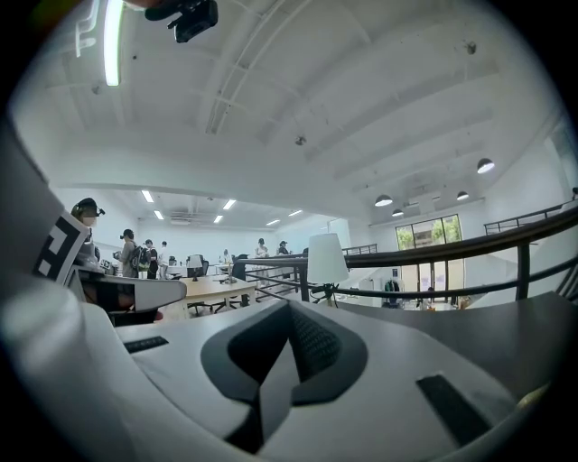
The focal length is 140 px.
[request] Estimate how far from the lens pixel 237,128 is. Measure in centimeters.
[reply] 215.5 cm
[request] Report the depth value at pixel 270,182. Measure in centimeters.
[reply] 272.4 cm
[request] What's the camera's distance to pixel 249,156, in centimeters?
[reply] 245.1 cm
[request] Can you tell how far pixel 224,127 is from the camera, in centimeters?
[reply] 205.8 cm
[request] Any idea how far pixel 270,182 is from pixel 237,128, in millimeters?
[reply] 1257 mm
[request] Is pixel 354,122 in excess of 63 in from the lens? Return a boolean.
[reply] true
